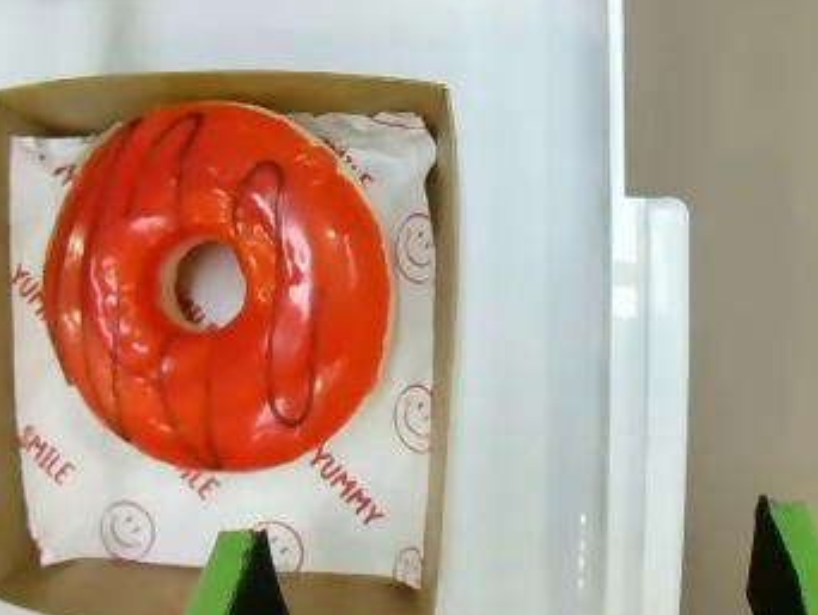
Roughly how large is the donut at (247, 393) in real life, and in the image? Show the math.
Physical size ~ 8.8 cm
Edges: (217, 104), (217, 470)
Size in the image = 470 - 104 = 366 px
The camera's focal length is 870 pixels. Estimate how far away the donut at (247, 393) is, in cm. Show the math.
Depth = focal length * physical size / size in the image = 870 * 8.8 / 366 = 20.9 cm
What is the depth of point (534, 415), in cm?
22.5
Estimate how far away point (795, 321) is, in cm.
22.6
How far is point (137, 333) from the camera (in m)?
0.200
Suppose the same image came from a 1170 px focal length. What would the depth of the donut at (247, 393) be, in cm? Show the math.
Depth = focal length * physical size / size in the image = 1170 * 8.8 / 366 = 28.1 cm
